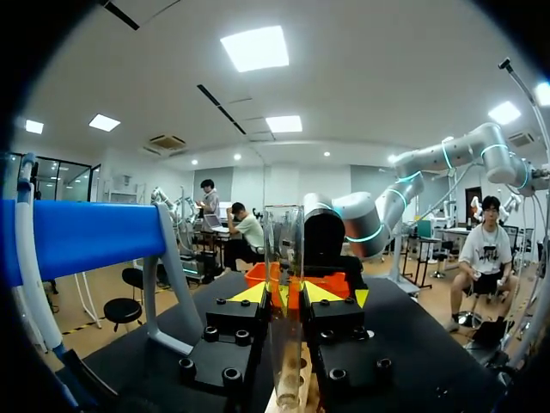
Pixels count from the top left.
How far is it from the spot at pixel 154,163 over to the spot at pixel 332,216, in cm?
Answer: about 567.3 centimetres
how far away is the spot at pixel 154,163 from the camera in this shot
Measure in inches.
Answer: about 164.0 inches
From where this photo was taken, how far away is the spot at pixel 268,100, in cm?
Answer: about 225.1 centimetres
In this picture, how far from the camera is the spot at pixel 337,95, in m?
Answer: about 2.050 metres
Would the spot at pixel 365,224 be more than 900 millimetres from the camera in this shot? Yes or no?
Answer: no
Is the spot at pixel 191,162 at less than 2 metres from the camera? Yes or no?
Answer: no
